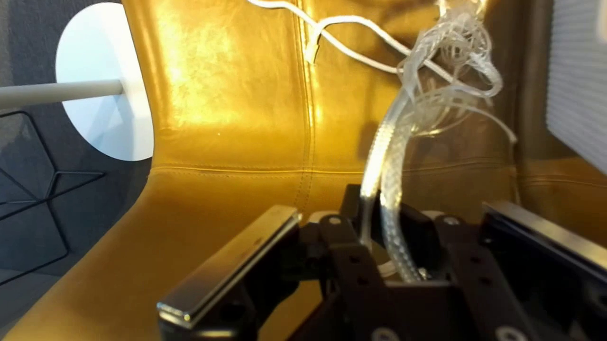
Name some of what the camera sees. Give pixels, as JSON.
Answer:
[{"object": "cord", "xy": [390, 157]}]

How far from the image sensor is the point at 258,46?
1.300 feet

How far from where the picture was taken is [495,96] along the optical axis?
332 millimetres

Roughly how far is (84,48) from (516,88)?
1.494 metres

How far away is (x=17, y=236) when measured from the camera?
177.8 cm

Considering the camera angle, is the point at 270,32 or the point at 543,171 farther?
the point at 270,32

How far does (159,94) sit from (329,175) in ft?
0.793

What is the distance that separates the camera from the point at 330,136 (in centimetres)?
39.8

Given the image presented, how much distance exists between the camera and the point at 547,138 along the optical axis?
12.81 inches

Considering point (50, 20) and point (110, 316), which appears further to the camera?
point (50, 20)

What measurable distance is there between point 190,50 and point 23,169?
1696 mm

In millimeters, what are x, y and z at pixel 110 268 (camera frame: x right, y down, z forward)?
(-169, 86, 305)

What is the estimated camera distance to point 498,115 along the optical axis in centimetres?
33.6

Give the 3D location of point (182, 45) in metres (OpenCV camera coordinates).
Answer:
(-0.146, -0.151, 0.421)

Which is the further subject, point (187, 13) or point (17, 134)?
point (17, 134)

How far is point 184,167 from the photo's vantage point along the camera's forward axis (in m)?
0.434

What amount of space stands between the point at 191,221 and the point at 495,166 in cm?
30.4

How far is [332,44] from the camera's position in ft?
1.221
